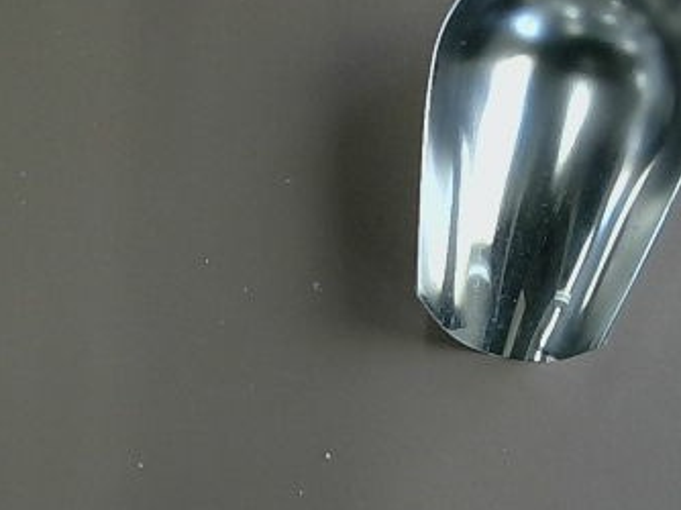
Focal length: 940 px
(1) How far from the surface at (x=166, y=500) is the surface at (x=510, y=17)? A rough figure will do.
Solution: Just about 22cm.
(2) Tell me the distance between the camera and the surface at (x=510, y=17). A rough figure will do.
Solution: That's 33cm.
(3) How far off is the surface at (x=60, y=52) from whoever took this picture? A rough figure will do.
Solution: 39cm or so.
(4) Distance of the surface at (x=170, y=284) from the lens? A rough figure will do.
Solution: 37cm or so.
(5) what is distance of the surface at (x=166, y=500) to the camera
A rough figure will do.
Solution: 36cm or so.
